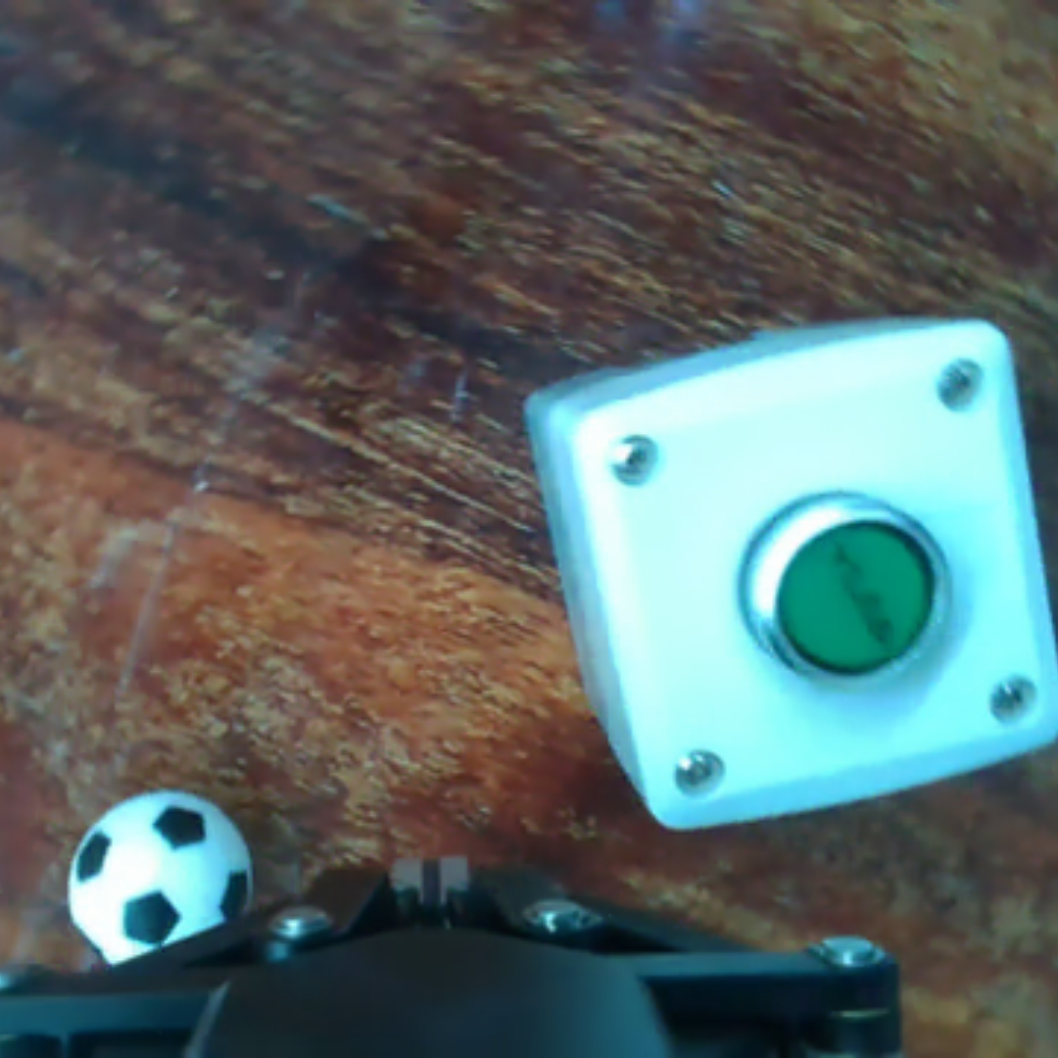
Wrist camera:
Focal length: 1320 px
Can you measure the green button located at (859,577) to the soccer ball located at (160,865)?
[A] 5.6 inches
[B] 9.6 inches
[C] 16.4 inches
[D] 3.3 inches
A
